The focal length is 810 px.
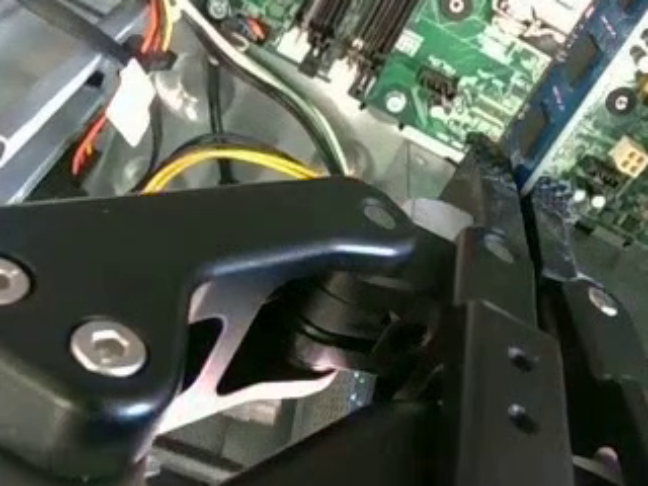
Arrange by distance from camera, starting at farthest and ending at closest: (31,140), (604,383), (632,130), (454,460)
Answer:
(632,130)
(31,140)
(604,383)
(454,460)

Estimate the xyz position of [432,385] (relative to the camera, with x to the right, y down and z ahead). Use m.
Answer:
(0.013, 0.017, 0.093)

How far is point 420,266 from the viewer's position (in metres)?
0.115

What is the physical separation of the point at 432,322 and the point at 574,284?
0.027 meters

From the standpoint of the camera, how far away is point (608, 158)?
1.019 ft

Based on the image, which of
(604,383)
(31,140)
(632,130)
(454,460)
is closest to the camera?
(454,460)

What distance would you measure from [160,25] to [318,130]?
0.069 meters

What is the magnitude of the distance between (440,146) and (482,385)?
24.8 centimetres

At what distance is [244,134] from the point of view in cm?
33.1

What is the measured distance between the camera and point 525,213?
0.480 feet

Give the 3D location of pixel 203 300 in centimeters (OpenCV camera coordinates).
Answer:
(-1.3, 0.6, 9.1)

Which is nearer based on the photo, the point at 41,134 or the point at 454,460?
the point at 454,460

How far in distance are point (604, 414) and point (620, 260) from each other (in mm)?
259

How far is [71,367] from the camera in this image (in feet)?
0.234

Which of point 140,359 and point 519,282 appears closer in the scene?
point 140,359

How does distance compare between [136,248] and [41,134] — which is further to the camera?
[41,134]

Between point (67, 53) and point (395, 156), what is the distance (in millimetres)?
141

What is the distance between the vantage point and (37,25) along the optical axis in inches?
9.26

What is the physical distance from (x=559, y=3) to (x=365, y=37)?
0.070m

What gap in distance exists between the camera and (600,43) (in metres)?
0.154

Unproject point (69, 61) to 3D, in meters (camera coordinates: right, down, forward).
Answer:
(-0.066, -0.048, 0.223)

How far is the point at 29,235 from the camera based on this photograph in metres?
0.084

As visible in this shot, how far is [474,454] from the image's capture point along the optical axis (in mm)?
73
